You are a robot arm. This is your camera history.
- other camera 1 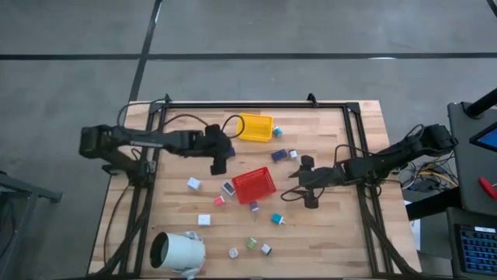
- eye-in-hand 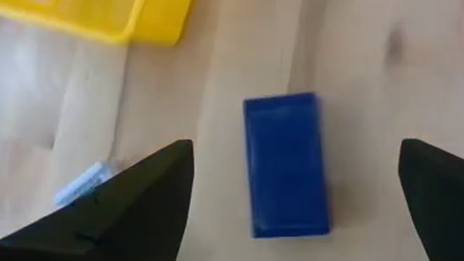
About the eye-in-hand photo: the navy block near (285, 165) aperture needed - 31 millimetres.
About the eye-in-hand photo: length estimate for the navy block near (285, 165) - 59 millimetres.
